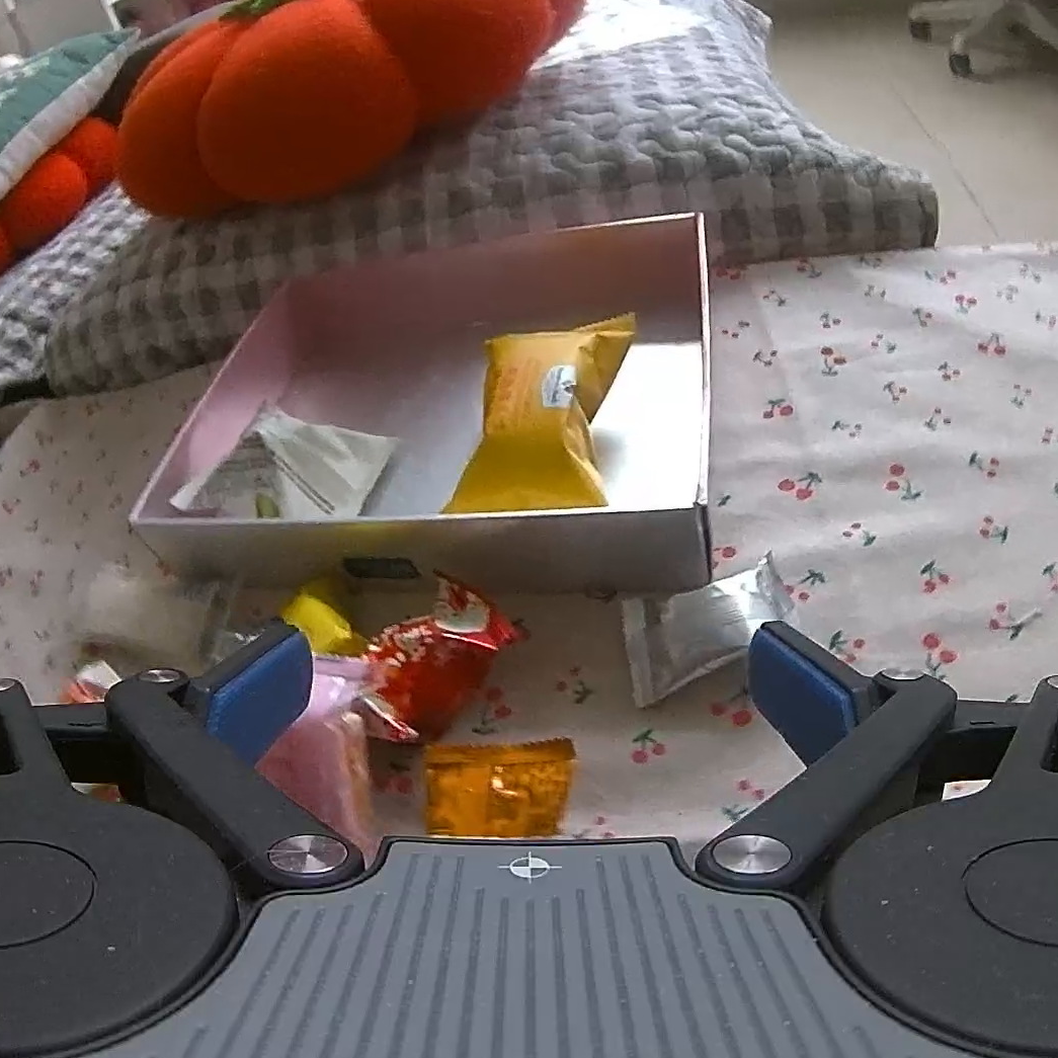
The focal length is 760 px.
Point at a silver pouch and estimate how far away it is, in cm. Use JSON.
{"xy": [693, 635], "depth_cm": 23.5}
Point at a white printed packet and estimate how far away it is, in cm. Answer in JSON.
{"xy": [298, 468], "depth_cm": 32.1}
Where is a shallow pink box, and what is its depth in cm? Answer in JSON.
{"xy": [429, 539], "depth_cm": 26.9}
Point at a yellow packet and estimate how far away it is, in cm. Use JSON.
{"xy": [541, 417], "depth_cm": 28.5}
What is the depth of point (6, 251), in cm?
65.3
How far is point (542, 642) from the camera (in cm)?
26.7
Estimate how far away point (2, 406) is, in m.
0.509
